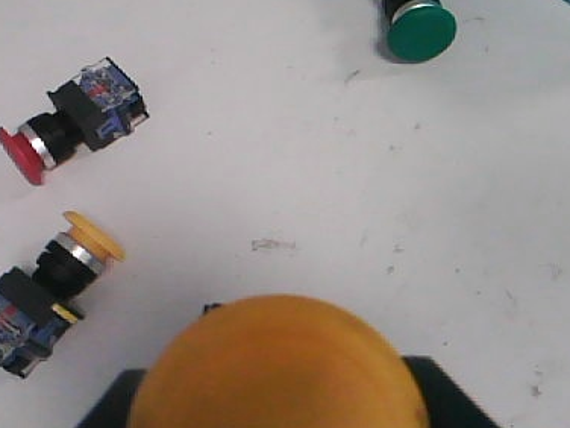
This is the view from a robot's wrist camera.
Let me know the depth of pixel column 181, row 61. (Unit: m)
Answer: It's 0.422 m away.
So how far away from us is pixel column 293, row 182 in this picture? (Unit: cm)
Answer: I'd say 38.6 cm.
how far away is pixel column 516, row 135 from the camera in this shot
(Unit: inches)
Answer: About 15.2 in.
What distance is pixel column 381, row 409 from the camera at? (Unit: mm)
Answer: Around 88 mm.
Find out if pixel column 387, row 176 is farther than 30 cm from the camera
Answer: Yes
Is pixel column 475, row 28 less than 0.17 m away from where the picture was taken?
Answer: No
